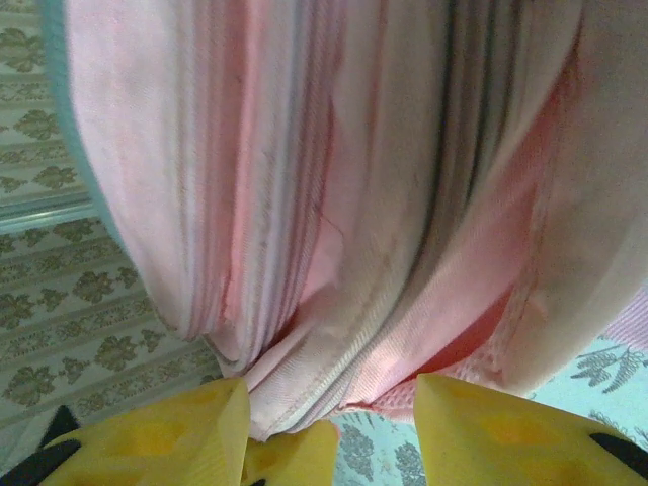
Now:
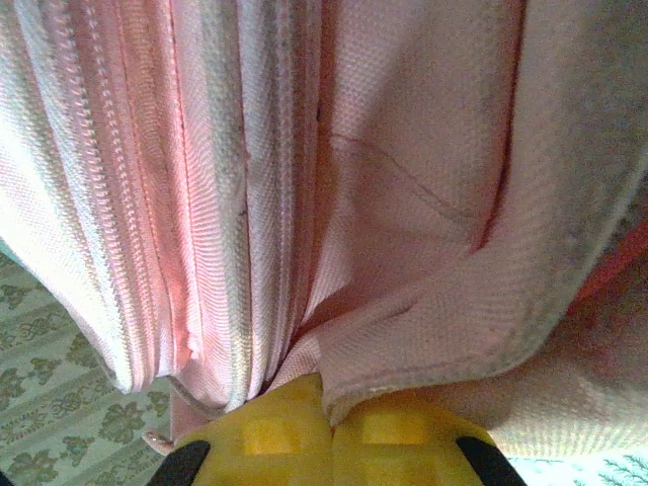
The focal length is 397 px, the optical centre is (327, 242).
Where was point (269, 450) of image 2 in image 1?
on the gripper
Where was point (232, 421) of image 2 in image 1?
on the gripper
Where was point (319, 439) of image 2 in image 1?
on the gripper
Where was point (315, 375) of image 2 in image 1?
on the gripper
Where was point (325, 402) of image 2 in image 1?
on the gripper
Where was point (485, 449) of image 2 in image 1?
on the gripper
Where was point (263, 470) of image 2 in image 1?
on the gripper
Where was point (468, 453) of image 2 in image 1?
on the gripper
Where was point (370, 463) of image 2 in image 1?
on the gripper
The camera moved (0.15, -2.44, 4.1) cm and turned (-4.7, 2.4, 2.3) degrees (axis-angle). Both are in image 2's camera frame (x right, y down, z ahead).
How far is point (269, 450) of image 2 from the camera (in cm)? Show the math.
Match in image 1: it moves with the camera, so can't triangulate
Depth by eye ≈ 6.3 cm
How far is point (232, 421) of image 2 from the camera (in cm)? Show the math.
Match in image 1: it moves with the camera, so can't triangulate
Depth by eye ≈ 6.9 cm
